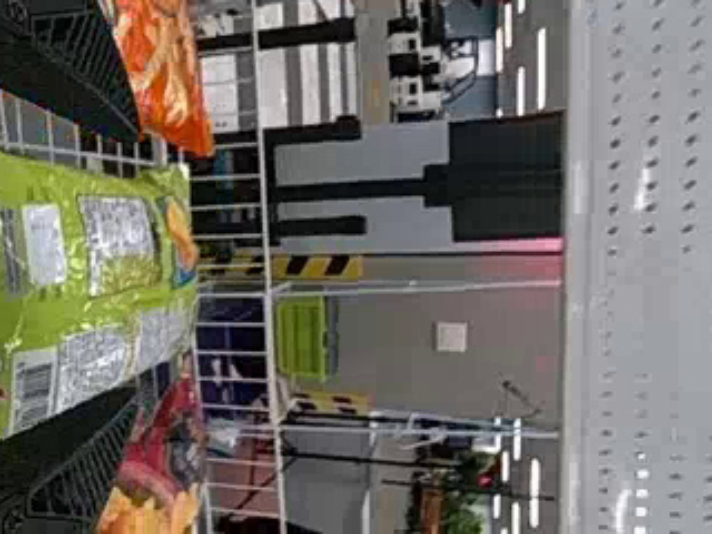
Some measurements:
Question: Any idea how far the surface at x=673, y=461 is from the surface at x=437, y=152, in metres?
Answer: About 1.75 metres.

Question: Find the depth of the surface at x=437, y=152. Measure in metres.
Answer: About 2.01 metres.

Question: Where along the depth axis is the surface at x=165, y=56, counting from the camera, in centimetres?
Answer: About 32 centimetres.

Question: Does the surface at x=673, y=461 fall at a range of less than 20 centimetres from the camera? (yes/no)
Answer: No.

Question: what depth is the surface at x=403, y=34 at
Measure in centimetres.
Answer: About 850 centimetres.

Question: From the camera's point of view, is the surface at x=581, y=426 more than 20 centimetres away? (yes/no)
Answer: Yes.

